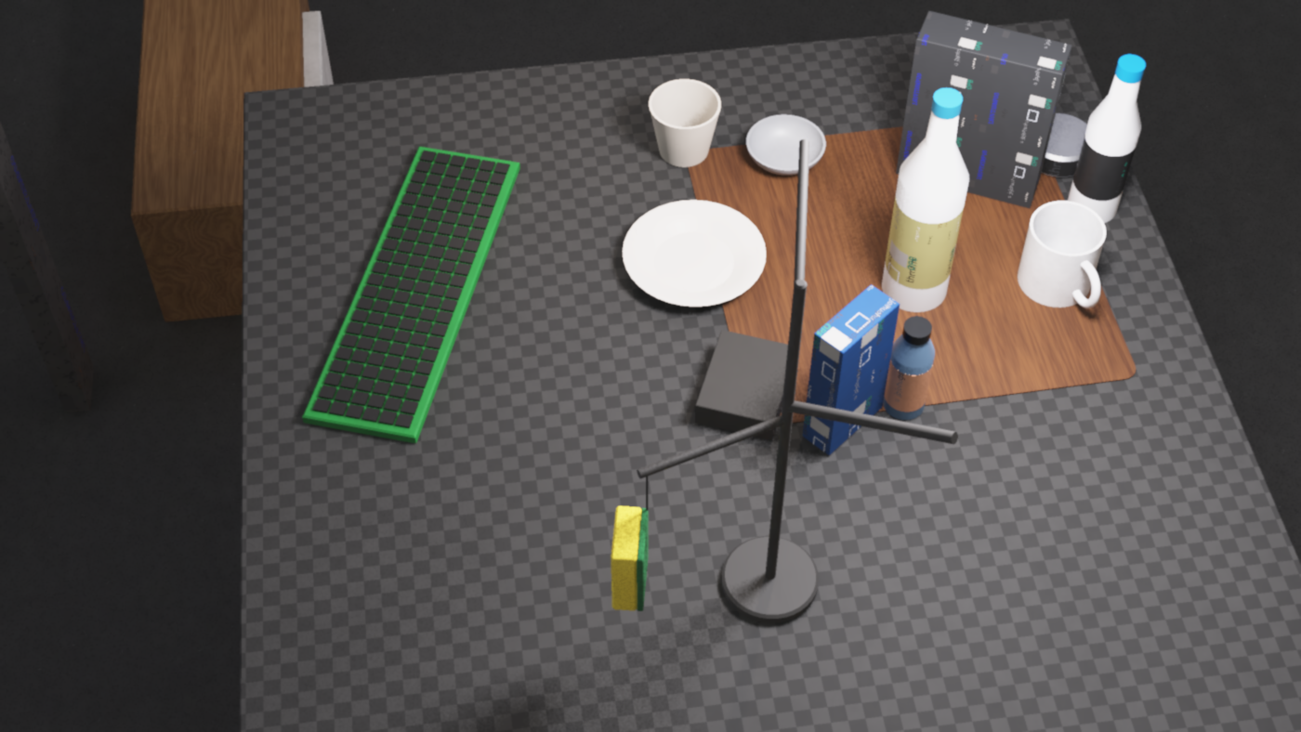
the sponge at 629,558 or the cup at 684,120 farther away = the cup
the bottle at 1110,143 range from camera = 2.09 meters
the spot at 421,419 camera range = 1.98 meters
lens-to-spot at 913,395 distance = 1.96 meters
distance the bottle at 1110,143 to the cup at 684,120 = 0.52 meters
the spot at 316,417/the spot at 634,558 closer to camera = the spot at 634,558
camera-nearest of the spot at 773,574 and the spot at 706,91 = the spot at 773,574
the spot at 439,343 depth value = 2.05 meters
